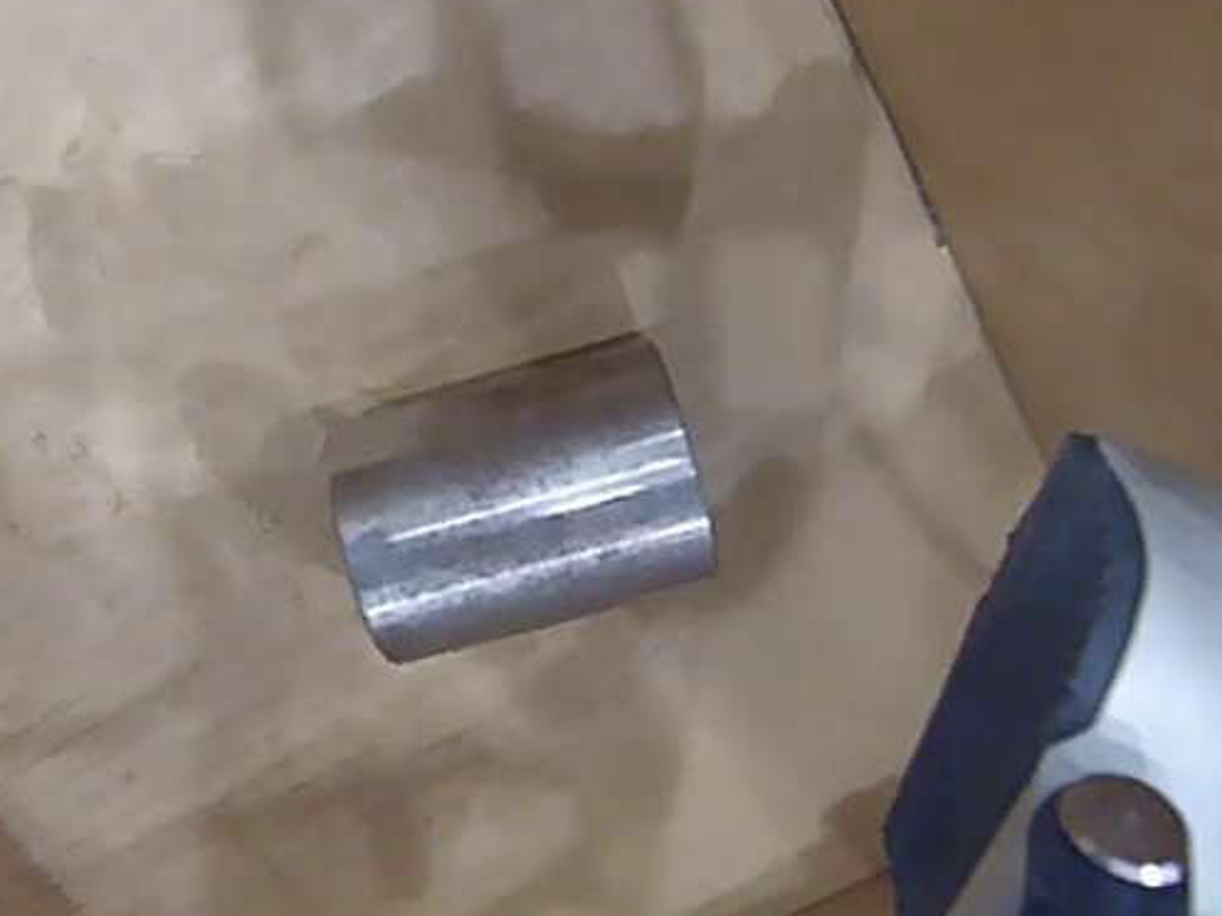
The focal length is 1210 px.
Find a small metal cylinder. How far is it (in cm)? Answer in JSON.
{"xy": [527, 499], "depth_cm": 18.4}
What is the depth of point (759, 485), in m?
0.215
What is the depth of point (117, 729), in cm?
23.1
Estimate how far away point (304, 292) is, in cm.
19.8
